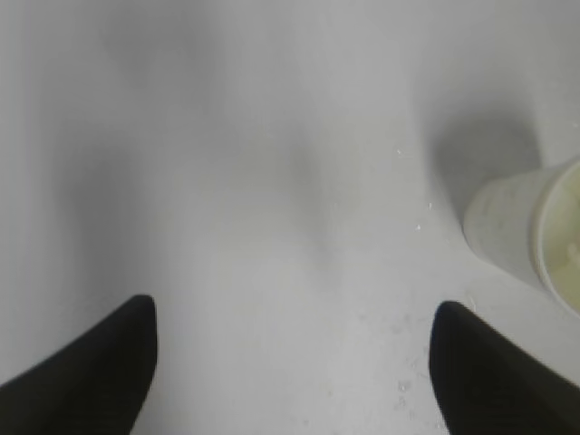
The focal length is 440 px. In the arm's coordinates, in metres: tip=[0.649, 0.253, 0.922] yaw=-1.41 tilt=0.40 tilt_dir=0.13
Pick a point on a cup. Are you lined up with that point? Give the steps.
Cup: pixel (522, 217)
Going straight down, the gripper lands at: (292, 264)
Error right in the image ≈ 0.099 m
Error up in the image ≈ 0.028 m
Image right, in the arm's axes = (cos(yaw), sin(yaw)) = (cos(-1.41), sin(-1.41)) = (0.160, -0.987)
Image up, in the arm's axes = (-sin(yaw), cos(yaw)) = (0.987, 0.160)
Move = error right × image right + error up × image up = 0.099 × (0.160, -0.987) + 0.028 × (0.987, 0.160) = (0.043, -0.093) m
New position = tip + move = (0.649, 0.253) + (0.043, -0.093) = (0.692, 0.160) m
Length of the move = √(0.043² + (-0.093)²) = 0.102 m
Lined up (within 0.02 m)? 0.102 ≥ 0.02, so no
